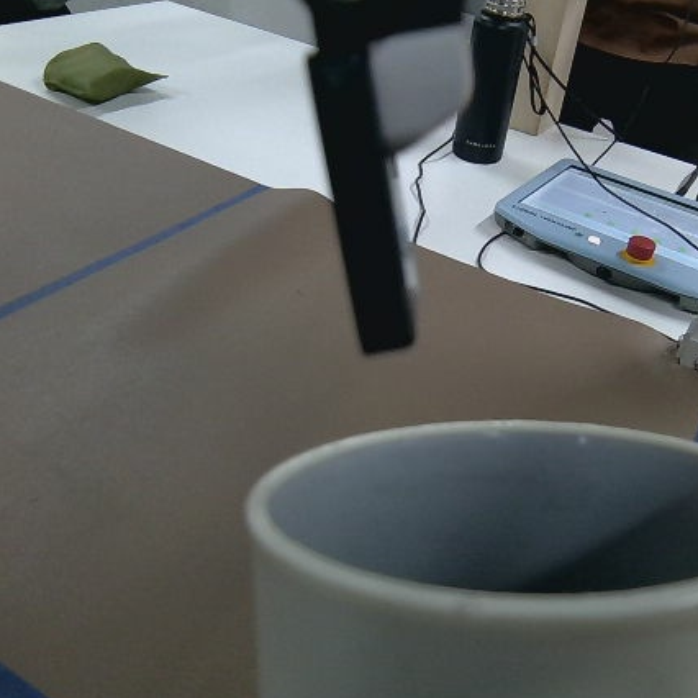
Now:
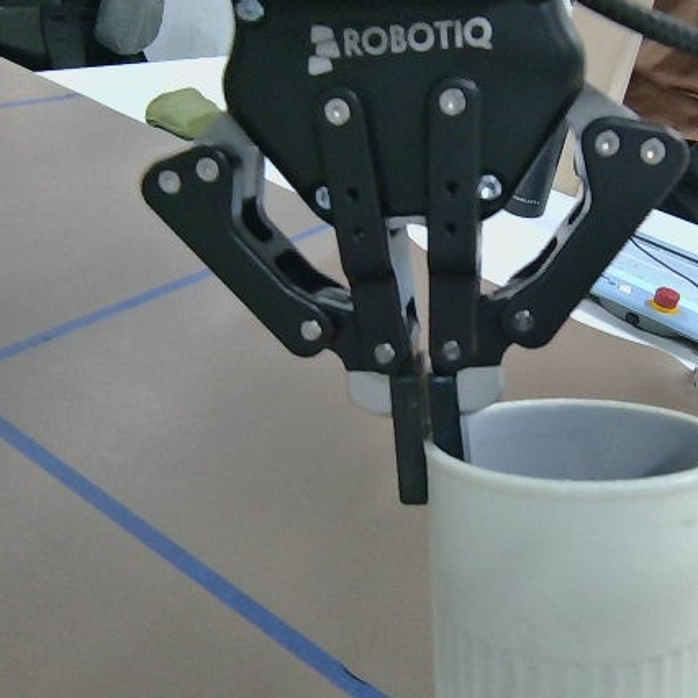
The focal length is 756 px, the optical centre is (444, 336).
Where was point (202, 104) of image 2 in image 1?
[108, 61]
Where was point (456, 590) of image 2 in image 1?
out of view
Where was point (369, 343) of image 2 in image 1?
moved
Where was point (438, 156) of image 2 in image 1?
moved
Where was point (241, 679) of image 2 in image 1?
out of view
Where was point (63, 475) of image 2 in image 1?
out of view
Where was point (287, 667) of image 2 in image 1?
out of view
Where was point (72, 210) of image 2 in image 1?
out of view
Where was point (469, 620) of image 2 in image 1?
out of view
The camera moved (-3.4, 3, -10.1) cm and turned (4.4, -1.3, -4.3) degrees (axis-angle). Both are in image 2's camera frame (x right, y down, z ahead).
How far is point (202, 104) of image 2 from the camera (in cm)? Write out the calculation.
Same point in image 1: (108, 61)
Lens distortion: small
With the camera's turn undone = (108, 61) rotated by (-4.4, 1.3, 4.3) degrees = (155, 105)
Shift in x = 155 − 202 = -47 px
Pixels from centre = 155 − 444 = -289 px
Depth = (focal length × move right − pixels from centre × move ahead) ÷ shift = (756 × (-3.4) − (-289) × (-10.1)) ÷ (-47) = (-2570.4 − 2918.9) ÷ (-47) = -5489.3 ÷ (-47) = 116.8 cm
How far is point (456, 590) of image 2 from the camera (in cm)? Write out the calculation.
Same point in image 1: out of view, so can't triangulate
Estimated depth ≈ 16.1 cm
